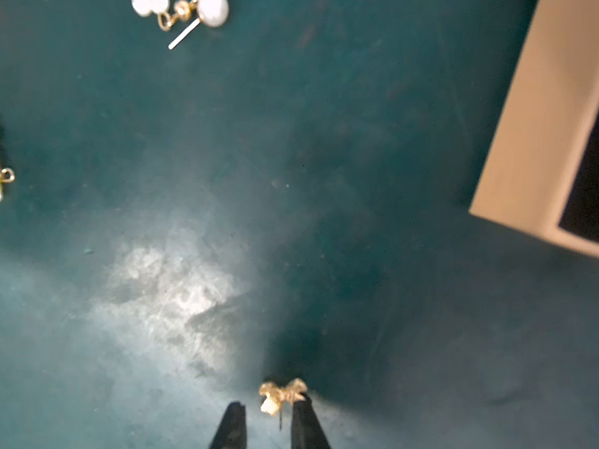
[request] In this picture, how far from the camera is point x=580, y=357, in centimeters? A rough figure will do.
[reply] 11
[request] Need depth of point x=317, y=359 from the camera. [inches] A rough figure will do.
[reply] 4
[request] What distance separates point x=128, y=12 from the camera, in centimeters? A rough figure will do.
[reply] 10
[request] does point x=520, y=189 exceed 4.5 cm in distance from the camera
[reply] yes
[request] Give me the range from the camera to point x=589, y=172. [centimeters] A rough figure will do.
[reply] 8
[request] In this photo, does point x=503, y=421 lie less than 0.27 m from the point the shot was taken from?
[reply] yes
